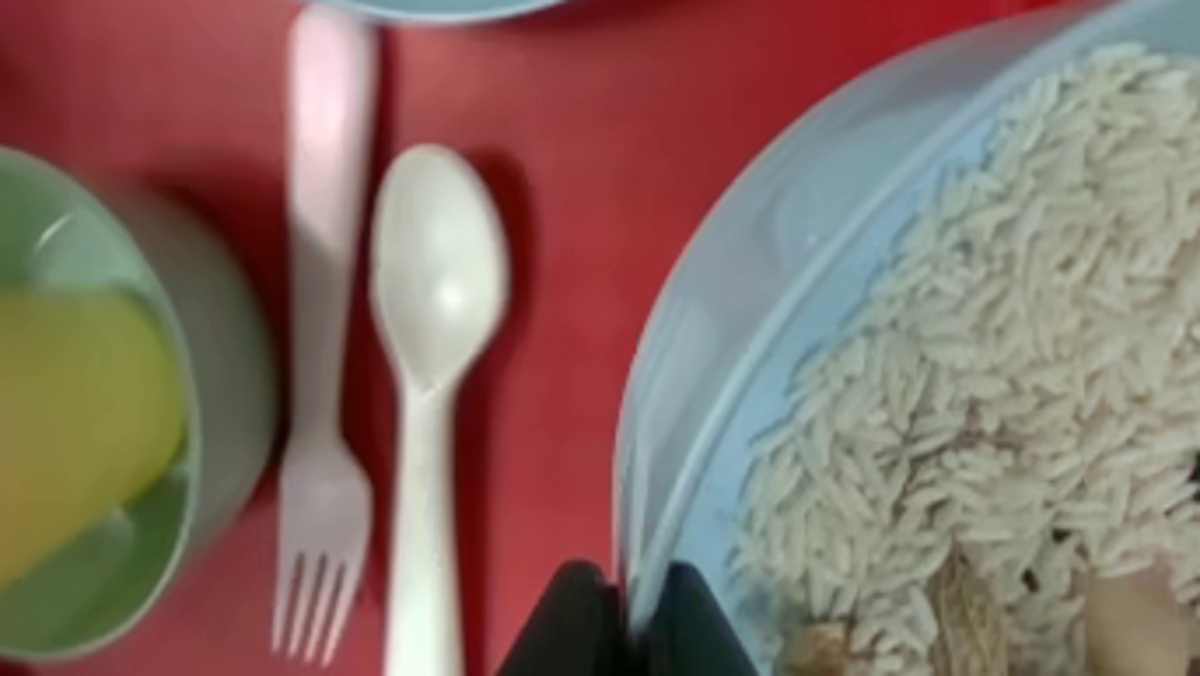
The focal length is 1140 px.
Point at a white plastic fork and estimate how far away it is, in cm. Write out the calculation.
Location: (330, 43)
Edges: (319, 663), (337, 12)
Span in pixels = sqrt((337 - 319)**2 + (663 - 12)**2) = 651 px
Real span ~ 16.4 cm
Depth = focal length * real span / span in pixels = 1140 * 16.4 / 651 = 28.7 cm
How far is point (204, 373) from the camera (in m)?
0.249
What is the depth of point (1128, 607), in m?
0.131
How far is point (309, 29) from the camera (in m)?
0.265
